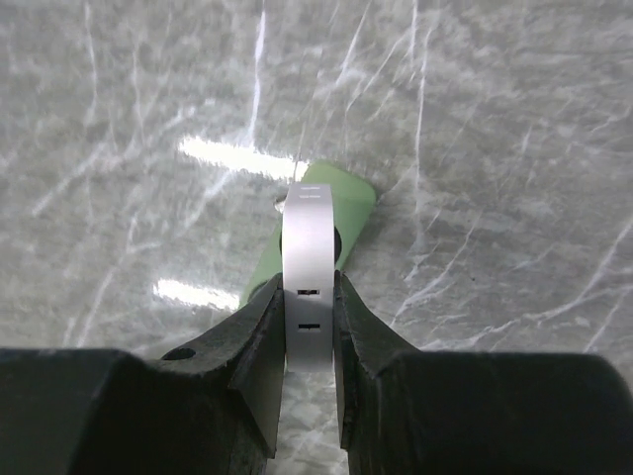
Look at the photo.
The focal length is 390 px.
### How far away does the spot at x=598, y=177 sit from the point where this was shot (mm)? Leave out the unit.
230

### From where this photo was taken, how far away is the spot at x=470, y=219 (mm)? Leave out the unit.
244

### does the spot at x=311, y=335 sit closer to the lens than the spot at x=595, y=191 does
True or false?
True

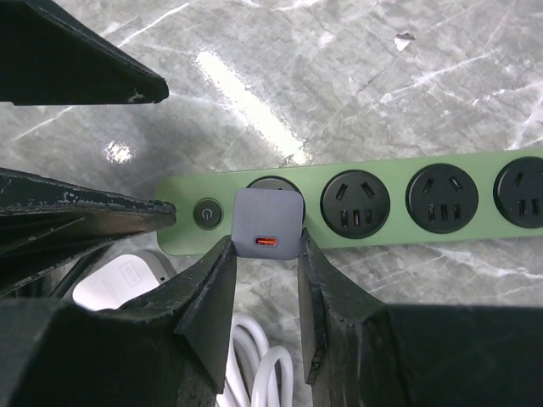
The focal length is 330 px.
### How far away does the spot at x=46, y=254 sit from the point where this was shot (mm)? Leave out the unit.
121

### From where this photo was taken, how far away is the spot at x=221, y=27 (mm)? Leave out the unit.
216

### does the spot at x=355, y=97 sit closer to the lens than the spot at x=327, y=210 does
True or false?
False

